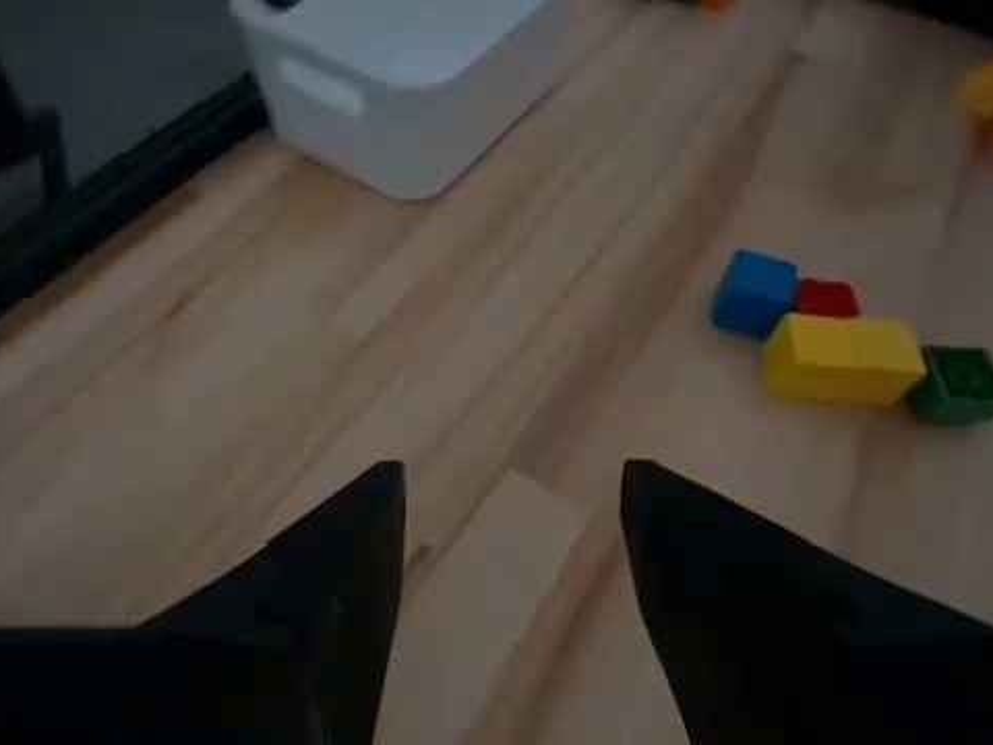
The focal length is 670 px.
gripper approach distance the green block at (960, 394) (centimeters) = 19
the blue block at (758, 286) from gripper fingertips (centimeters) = 27
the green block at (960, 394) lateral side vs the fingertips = right
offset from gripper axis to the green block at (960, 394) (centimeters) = right: 22; down: 6
